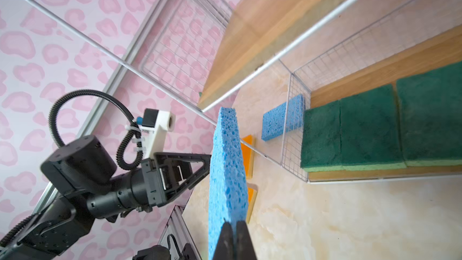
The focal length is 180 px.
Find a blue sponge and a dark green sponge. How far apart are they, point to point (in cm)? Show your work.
Blue sponge: pixel (274, 116), depth ≈ 47.0 cm
Dark green sponge: pixel (321, 128), depth ≈ 32.2 cm
Offset in the image plane ≈ 5.7 cm
Depth offset = 47.0 - 32.2 = 14.8 cm
Total distance = √(offset in the image plane² + depth offset²) = √(5.7² + 14.8²) = 15.9 cm
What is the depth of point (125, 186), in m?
0.277
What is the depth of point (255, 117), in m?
0.566
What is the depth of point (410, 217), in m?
0.214
